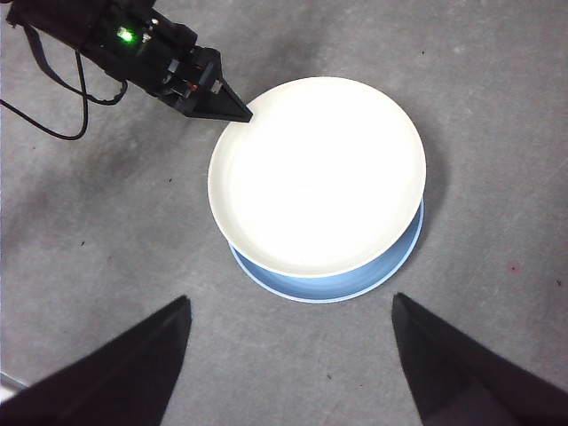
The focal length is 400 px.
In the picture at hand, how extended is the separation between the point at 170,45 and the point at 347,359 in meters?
0.315

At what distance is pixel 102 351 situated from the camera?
8.8 centimetres

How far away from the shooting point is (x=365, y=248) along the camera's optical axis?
14.45 inches

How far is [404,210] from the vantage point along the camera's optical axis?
0.363 meters

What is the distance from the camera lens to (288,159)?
420 mm

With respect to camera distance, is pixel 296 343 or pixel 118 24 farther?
pixel 296 343

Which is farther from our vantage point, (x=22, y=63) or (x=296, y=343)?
(x=22, y=63)

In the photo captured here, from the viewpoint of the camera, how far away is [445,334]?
9.4 centimetres

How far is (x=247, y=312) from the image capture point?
39.5cm

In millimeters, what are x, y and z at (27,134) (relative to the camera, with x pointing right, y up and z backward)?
(-365, 107, -555)

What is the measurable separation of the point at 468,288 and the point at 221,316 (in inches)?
9.24

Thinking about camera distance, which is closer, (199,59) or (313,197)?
(199,59)

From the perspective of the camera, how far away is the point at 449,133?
0.435m

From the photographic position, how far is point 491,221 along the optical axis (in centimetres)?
38.7

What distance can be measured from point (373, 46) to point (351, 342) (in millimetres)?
361

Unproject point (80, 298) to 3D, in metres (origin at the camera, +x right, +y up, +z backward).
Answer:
(-0.228, -0.094, -0.436)

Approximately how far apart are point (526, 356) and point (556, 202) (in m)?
0.149
